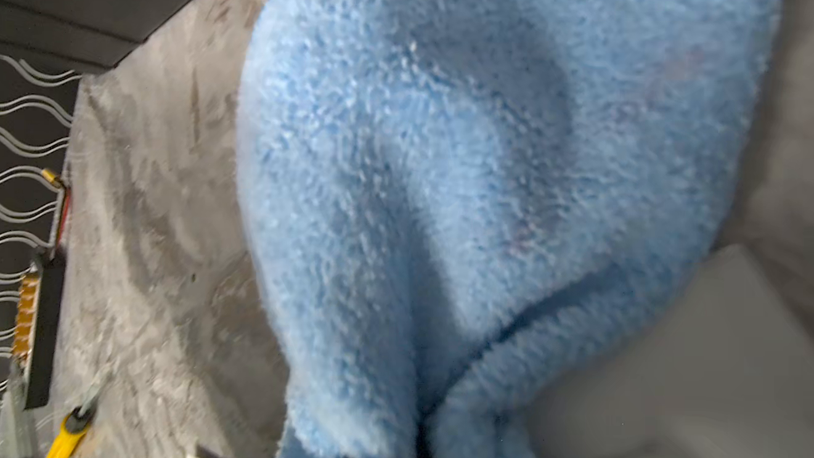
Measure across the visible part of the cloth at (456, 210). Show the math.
Actual span ≈ 10.3 cm
Opposite edges: (241, 206), (723, 216)
Apparent span = √((723 - 241)² + (216 - 206)²) = 482 px
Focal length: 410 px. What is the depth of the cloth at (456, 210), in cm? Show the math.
Distance from the camera = focal length × actual span / apparent span = 410 × 10.3 / 482 = 8.8 cm
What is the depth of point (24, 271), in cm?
53.8
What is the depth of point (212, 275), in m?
0.21
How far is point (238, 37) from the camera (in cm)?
21.1
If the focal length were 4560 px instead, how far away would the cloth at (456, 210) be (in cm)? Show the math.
Distance from the camera = focal length × actual span / apparent span = 4560 × 10.3 / 482 = 97.4 cm
